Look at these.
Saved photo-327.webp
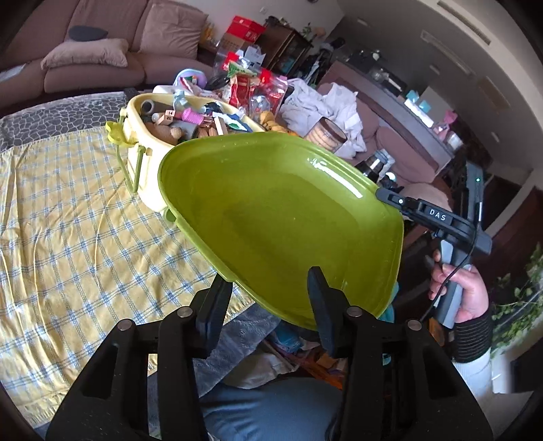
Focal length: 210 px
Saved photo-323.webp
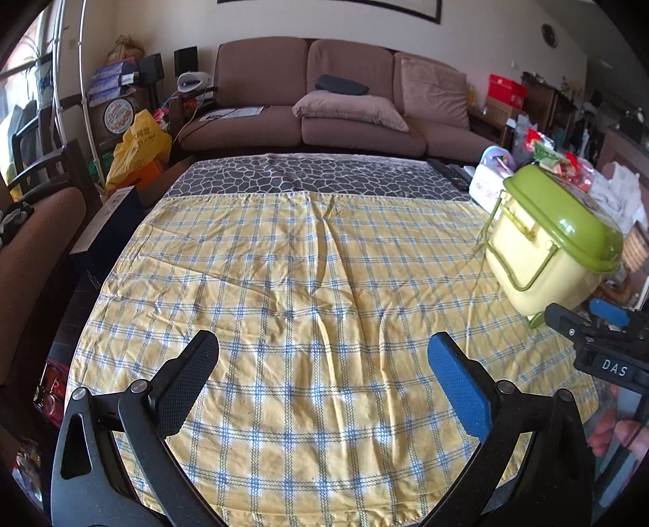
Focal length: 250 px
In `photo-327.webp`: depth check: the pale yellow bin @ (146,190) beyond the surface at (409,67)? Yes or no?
No
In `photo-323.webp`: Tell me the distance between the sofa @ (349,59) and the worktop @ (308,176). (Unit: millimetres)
Approx. 1352 millimeters
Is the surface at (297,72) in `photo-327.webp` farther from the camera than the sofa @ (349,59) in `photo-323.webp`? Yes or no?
Yes
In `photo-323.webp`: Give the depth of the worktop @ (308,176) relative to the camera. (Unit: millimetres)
Approx. 546 millimeters
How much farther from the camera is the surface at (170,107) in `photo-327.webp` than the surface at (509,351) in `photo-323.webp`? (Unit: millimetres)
55 millimeters
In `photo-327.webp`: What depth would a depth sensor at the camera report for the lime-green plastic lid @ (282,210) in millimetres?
Approx. 244 millimeters
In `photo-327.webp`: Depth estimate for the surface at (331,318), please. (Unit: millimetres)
Approx. 75 millimeters
